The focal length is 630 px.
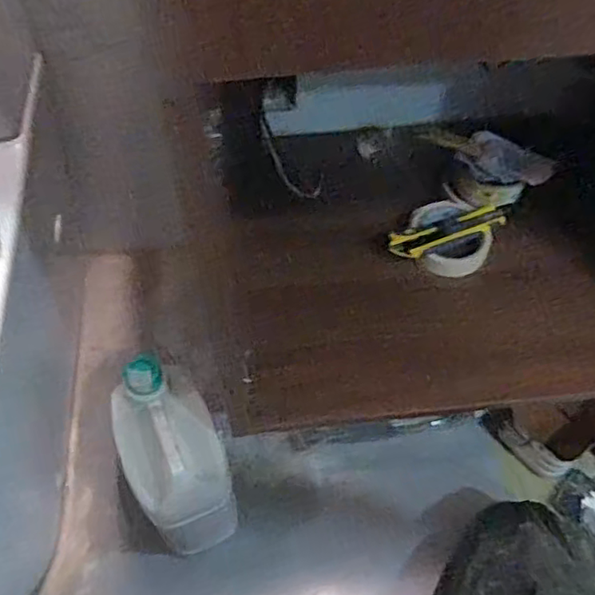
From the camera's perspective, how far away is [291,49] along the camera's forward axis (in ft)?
2.583

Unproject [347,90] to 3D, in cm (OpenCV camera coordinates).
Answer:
(6.3, -26.3, 79.8)

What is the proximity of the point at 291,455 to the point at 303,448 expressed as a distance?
0.065ft

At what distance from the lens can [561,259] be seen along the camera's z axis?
78.4cm

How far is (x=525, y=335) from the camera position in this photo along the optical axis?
841 mm

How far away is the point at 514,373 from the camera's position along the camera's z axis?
860 millimetres

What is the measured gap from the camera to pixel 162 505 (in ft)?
2.163

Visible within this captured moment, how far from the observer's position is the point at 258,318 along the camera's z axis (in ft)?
2.956

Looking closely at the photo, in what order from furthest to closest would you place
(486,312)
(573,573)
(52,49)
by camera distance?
(486,312), (52,49), (573,573)

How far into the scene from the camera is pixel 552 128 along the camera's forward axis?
2.377 ft

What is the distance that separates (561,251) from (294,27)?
432 millimetres

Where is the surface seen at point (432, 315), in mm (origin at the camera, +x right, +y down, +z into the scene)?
(189, 26, 878)

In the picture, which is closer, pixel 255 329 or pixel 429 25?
pixel 429 25

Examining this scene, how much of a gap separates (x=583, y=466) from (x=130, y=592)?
64.4 centimetres

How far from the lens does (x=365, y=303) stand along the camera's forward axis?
88.8 centimetres

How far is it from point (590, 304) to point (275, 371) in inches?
16.81

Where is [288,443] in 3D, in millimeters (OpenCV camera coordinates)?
(-13, 210, 900)

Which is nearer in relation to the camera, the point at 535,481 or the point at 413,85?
the point at 413,85

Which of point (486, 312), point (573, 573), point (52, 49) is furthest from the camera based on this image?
point (486, 312)

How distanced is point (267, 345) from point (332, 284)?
0.129 meters

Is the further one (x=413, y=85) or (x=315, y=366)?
(x=315, y=366)

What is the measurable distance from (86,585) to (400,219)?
0.633 metres

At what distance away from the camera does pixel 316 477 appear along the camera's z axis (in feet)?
2.945
